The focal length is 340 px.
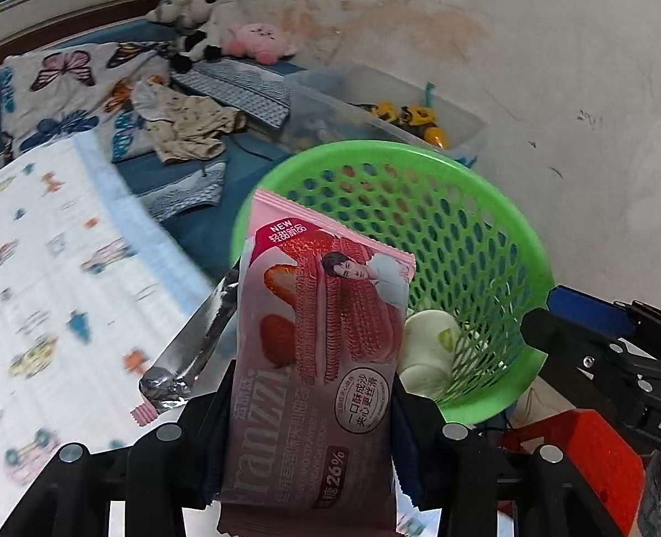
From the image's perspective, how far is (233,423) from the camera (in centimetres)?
8.2

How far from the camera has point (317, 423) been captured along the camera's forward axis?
0.284ft

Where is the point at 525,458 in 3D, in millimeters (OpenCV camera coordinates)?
(51, 47, 66)

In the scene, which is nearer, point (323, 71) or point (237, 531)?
point (237, 531)

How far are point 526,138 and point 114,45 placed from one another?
1.230 m

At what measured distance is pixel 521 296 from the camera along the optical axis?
27.8 centimetres

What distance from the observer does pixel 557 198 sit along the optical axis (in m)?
0.719

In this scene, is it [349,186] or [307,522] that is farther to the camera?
[349,186]

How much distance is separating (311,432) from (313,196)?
0.270m

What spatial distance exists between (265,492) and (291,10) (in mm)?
1201

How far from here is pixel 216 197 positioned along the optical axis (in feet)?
2.370

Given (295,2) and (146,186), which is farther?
(295,2)

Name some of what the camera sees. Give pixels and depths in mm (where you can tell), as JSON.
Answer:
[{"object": "white patterned bed sheet", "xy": [5, 293]}, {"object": "round green perforated plastic basket", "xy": [492, 215], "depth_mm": 315}, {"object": "silver foil strip", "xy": [193, 344]}]

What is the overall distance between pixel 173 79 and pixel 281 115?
499mm

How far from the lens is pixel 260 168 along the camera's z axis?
0.850 meters

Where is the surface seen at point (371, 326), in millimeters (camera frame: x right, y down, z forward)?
(13, 18, 102)

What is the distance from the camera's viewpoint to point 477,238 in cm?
34.0

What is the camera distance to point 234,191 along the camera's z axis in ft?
2.528
